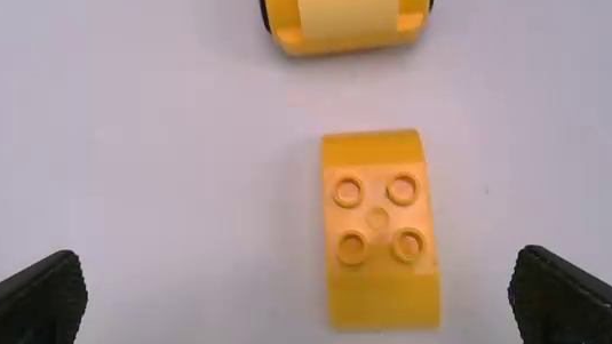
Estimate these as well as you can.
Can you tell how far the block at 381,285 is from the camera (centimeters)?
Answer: 12.3
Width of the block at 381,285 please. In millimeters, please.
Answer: 30
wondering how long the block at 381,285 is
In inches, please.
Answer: 2.3
